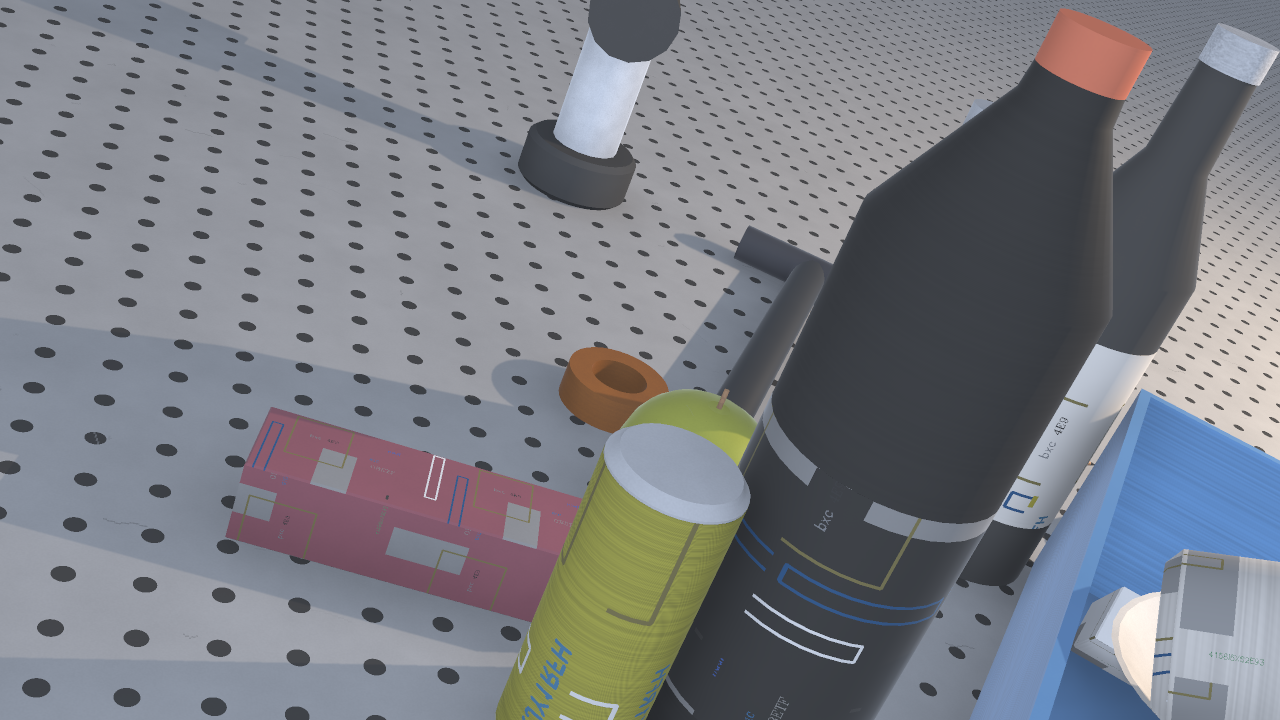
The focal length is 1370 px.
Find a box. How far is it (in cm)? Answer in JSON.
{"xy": [400, 515], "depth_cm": 55.0}
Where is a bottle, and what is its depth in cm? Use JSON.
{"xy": [916, 396], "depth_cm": 42.7}
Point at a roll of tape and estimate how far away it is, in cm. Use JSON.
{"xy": [614, 374], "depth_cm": 76.5}
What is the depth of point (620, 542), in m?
0.452
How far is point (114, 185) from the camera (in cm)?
77.1
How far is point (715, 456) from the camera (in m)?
0.476
